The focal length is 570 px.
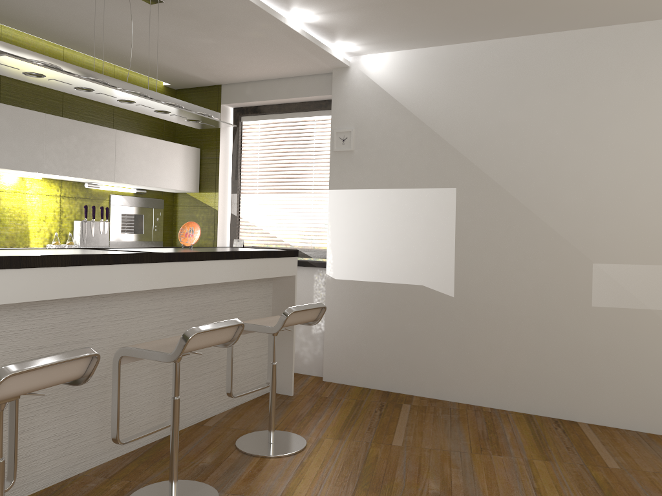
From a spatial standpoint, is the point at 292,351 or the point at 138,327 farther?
the point at 292,351

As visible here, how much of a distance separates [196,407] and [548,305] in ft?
8.35

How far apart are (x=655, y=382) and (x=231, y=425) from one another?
2.82 m

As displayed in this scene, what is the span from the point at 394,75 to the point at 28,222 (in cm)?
307

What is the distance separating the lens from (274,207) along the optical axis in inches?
216

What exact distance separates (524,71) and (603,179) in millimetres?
965

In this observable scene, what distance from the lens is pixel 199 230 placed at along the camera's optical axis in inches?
159

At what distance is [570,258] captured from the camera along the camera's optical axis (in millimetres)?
4044

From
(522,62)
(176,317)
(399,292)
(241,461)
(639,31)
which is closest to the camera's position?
(241,461)

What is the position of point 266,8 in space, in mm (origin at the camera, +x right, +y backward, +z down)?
(-412, -3637, -1519)

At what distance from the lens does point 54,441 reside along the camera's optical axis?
9.15ft

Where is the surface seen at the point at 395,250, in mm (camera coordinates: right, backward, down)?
(519, -4627, 23)

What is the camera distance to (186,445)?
3348mm

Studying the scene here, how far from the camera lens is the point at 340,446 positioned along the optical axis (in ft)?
11.2

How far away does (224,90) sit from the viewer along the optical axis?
18.1 feet

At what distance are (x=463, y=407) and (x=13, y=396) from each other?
10.8ft

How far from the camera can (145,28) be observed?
158 inches

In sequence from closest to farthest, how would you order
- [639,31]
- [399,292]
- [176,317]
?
[176,317], [639,31], [399,292]

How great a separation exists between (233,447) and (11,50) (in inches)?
93.1

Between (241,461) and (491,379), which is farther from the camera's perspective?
(491,379)

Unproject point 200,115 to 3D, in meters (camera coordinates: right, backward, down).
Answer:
(-0.82, -3.62, -0.84)

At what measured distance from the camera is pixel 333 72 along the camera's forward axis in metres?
4.86

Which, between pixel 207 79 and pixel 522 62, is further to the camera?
pixel 207 79
